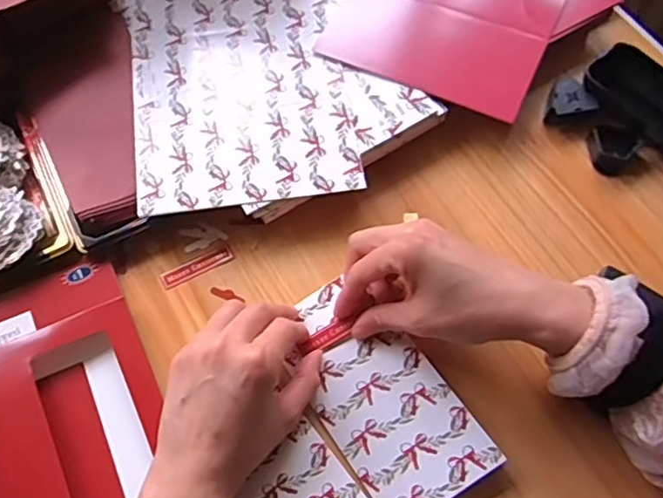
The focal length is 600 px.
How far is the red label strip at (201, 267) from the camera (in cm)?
47.8
